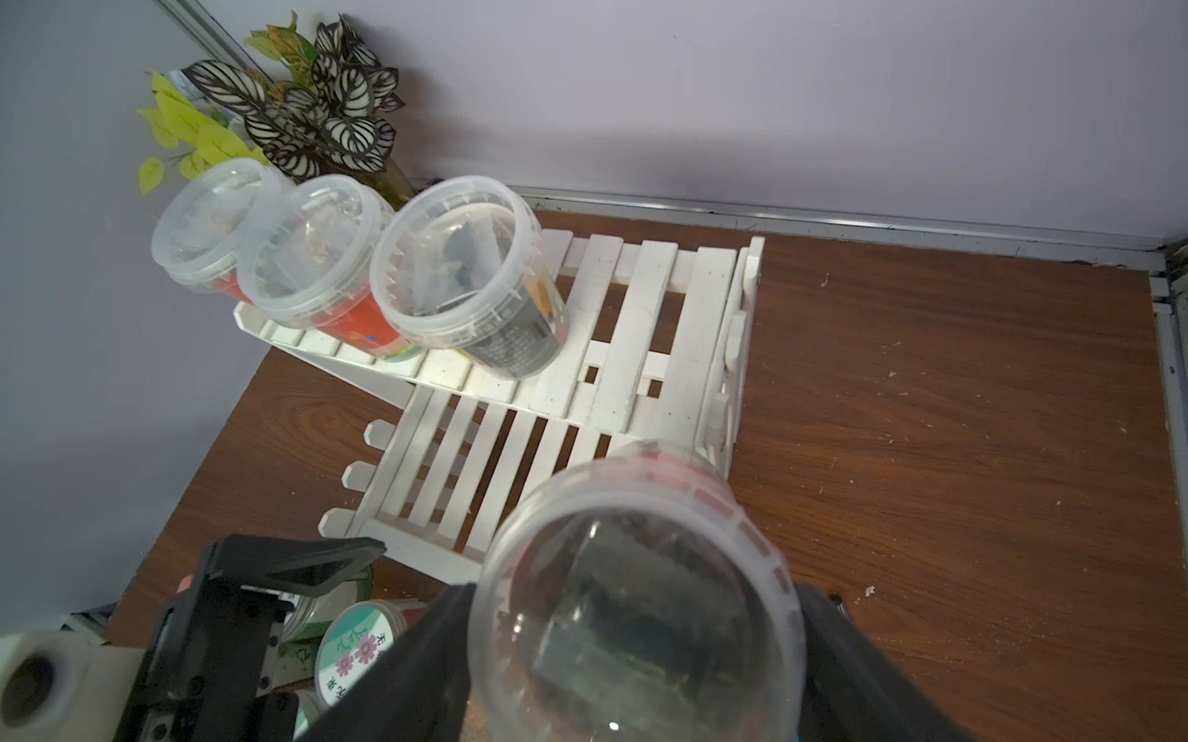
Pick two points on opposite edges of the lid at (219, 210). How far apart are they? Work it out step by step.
Physical size ≈ 6.6 cm
Opposite edges: (173, 278), (254, 160)
Size in pixels = √((254 − 173)² + (278 − 160)²) = 143 px
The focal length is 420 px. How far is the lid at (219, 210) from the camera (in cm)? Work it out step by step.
Depth = focal length × physical size ÷ size in pixels = 420 × 6.6 ÷ 143 = 19.4 cm
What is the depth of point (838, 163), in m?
0.468
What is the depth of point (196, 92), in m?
0.479
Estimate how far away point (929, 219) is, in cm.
49.1
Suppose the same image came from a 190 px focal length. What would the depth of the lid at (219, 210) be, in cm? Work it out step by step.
Depth = focal length × physical size ÷ size in pixels = 190 × 6.6 ÷ 143 = 8.8 cm
